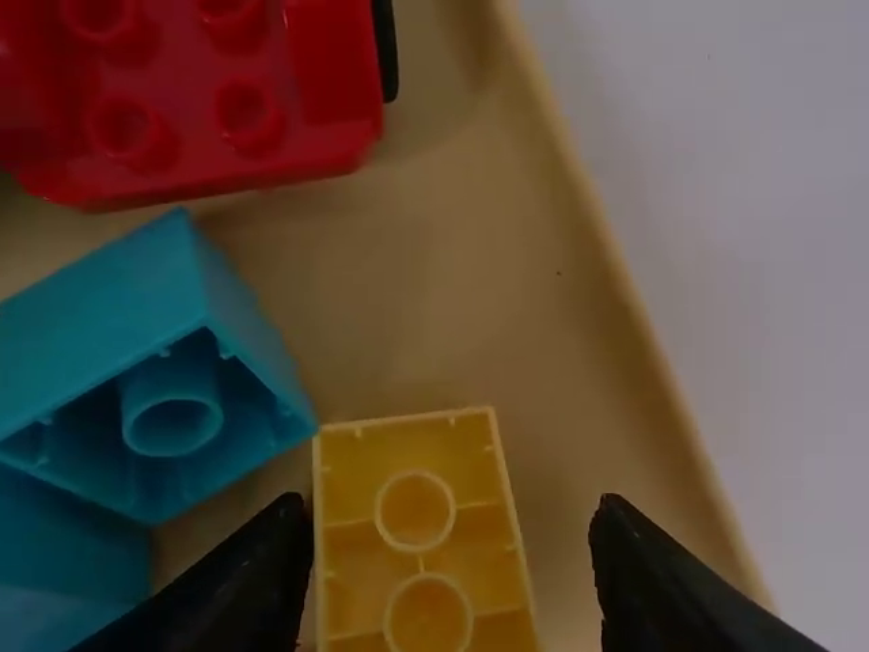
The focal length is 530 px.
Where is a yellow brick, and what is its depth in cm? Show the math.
Pixel: (417, 505)
Endpoints: (316, 535), (517, 529)
Apparent size = √((517 - 316)² + (535 - 529)²) = 201 px
Physical size ≈ 3.2 cm
Depth = focal length × physical size / apparent size = 530 × 3.2 / 201 = 8.4 cm
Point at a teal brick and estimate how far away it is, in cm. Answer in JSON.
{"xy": [117, 318], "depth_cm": 7.2}
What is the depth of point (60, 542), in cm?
7.3
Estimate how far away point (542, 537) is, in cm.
10.6
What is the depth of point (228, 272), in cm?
9.1
